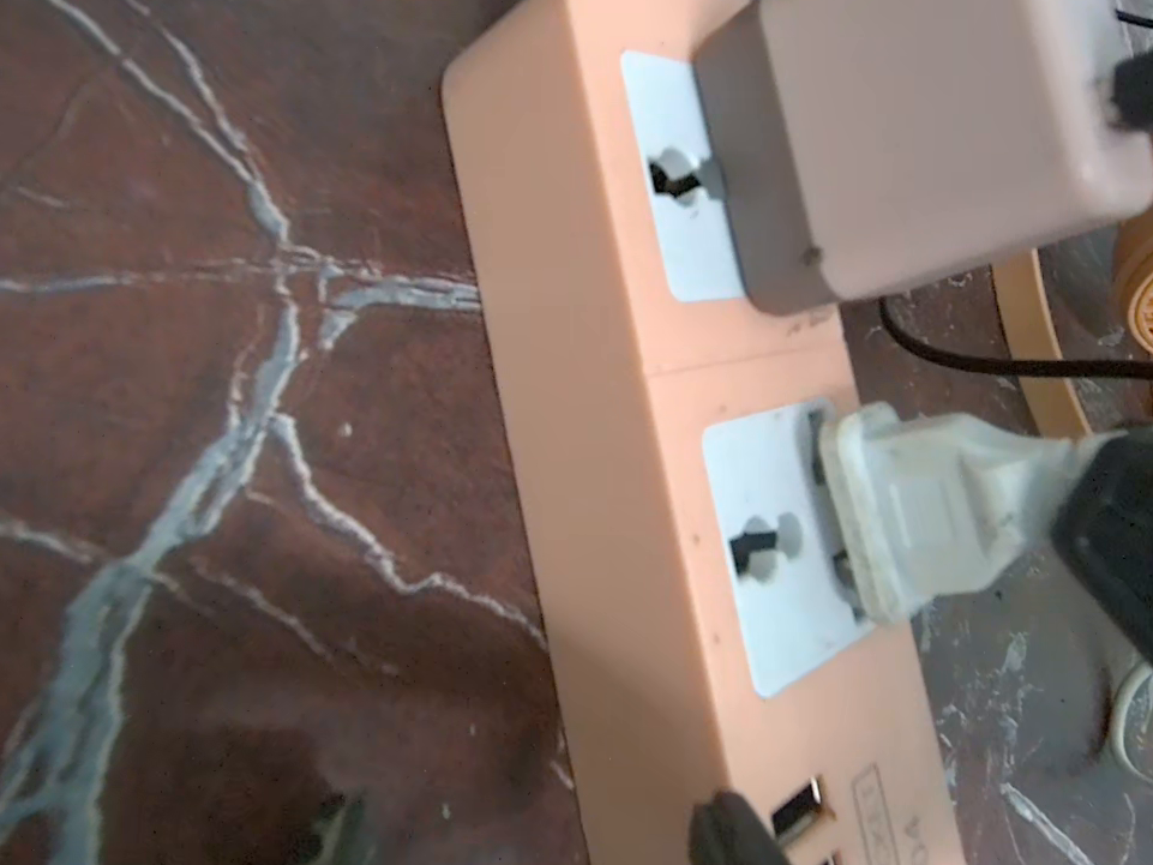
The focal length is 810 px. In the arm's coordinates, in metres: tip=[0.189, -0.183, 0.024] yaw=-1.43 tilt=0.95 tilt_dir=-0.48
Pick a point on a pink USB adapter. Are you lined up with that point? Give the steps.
Pink USB adapter: pixel (925, 91)
Where the gripper would land, going straight down: (446, 798)
Gap right in the image ≈ 0.024 m
Gap up in the image ≈ 0.079 m
Image right, in the arm's axes = (cos(yaw), sin(yaw)) = (cos(-1.43), sin(-1.43)) = (0.140, -0.990)
Image up, in the arm's axes = (-sin(yaw), cos(yaw)) = (0.990, 0.140)
Move = gap right * image right + gap up * image up = 0.024 * (0.140, -0.990) + 0.079 * (0.990, 0.140) = (0.082, -0.013) m
Goal = tip + move = (0.189, -0.183) + (0.082, -0.013) = (0.271, -0.196) m
Distance to move = sqrt(0.082^2 + (-0.013)^2) = 0.083 m
Lined up (within 0.02 m)? 0.083 >= 0.02, so no
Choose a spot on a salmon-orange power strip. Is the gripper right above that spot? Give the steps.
Salmon-orange power strip: pixel (638, 451)
Where the gripper would land, going straight down: (446, 798)
Gap right in the image ≈ 0.011 m
Gap up in the image ≈ 0.042 m
Image right, in the arm's axes = (cos(yaw), sin(yaw)) = (cos(-1.43), sin(-1.43)) = (0.140, -0.990)
Image up, in the arm's axes = (-sin(yaw), cos(yaw)) = (0.990, 0.140)
Move = gap right * image right + gap up * image up = 0.011 * (0.140, -0.990) + 0.042 * (0.990, 0.140) = (0.043, -0.005) m
Goal = tip + move = (0.189, -0.183) + (0.043, -0.005) = (0.232, -0.188) m
Distance to move = sqrt(0.043^2 + (-0.005)^2) = 0.043 m
Lined up (within 0.02 m)? 0.043 >= 0.02, so no
